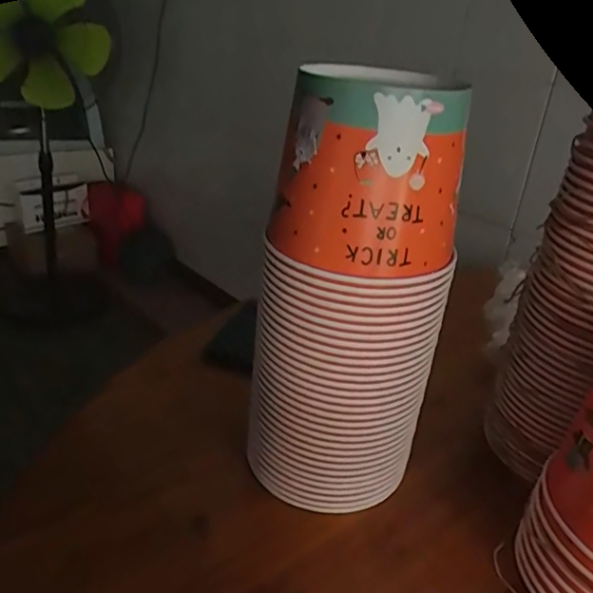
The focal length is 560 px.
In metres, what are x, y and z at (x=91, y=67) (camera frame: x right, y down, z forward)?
(-0.581, -0.648, 1.600)

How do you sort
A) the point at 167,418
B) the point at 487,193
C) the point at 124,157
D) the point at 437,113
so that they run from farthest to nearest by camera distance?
1. the point at 124,157
2. the point at 487,193
3. the point at 167,418
4. the point at 437,113

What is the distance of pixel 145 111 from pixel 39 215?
31.69 inches

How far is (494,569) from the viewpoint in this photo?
1.594ft

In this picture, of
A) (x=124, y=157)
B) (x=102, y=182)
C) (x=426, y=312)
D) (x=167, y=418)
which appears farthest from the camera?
(x=102, y=182)

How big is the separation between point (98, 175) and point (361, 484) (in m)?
2.269

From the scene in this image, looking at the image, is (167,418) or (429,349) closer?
(429,349)

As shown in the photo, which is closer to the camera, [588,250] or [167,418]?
[588,250]

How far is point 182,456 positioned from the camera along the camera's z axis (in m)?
0.861

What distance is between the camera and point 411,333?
1.575ft

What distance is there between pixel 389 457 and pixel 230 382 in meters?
0.315

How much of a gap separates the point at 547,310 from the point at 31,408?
1475 millimetres

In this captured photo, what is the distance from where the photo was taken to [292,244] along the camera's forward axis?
424mm

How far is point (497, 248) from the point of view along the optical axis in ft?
3.207

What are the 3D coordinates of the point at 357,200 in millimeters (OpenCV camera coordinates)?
(42, -67, 391)

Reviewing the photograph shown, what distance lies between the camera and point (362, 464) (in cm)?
52.9

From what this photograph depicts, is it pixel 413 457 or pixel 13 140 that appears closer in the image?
pixel 413 457

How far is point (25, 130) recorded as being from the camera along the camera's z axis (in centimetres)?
225.5

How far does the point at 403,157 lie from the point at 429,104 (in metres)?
0.037

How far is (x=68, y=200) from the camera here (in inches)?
99.39

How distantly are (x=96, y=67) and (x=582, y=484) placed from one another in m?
1.626

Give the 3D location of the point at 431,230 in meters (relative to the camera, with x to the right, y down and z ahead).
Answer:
(0.099, -0.048, 0.413)

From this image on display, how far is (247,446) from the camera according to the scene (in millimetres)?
542
